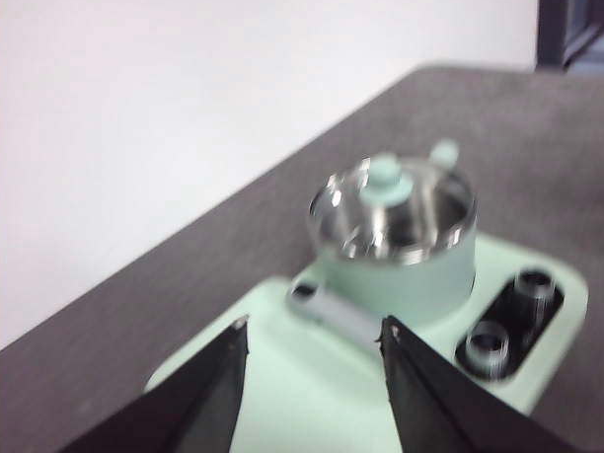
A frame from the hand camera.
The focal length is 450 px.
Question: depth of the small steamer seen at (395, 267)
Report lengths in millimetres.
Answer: 370 millimetres from the camera.

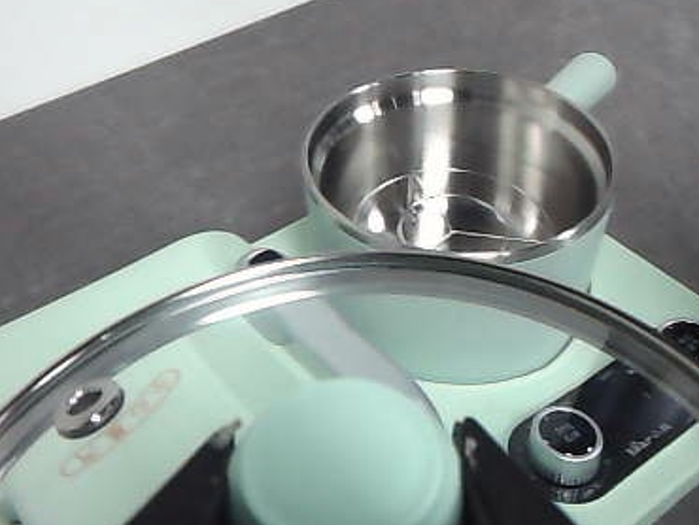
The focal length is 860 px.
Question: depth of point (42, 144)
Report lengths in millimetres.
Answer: 691 millimetres from the camera.

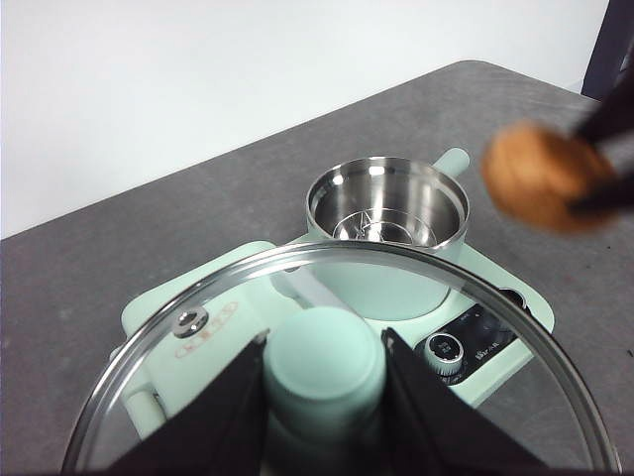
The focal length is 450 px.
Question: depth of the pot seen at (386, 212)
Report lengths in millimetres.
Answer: 497 millimetres from the camera.

